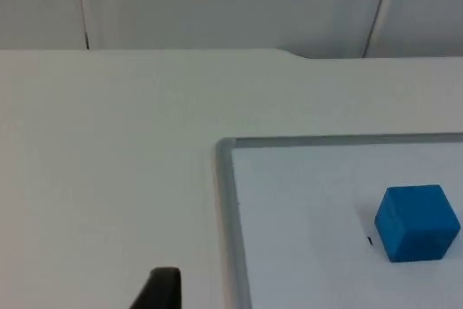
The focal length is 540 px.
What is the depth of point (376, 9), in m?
0.747
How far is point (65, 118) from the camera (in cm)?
62.7
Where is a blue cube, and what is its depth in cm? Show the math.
Pixel: (416, 221)
Opposite edges: (415, 185), (419, 260)
Apparent size = √((419 − 415)² + (260 − 185)²) = 75 px
Physical size ≈ 6.8 cm
Depth = focal length × physical size ÷ apparent size = 540 × 6.8 ÷ 75 = 49.0 cm
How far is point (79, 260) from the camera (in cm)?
48.4
